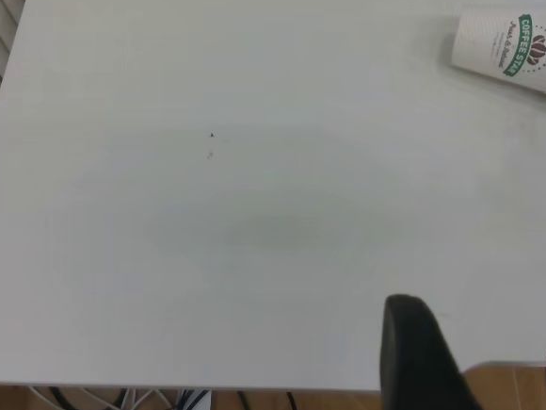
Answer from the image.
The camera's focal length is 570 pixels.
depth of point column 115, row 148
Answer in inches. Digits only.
21.9

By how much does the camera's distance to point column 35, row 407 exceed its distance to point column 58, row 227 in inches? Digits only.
28.7

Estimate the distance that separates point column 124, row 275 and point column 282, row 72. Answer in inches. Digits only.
10.1

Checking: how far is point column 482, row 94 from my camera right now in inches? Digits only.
22.6

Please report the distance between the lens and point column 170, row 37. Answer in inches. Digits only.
24.1

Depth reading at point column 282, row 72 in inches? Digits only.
23.3

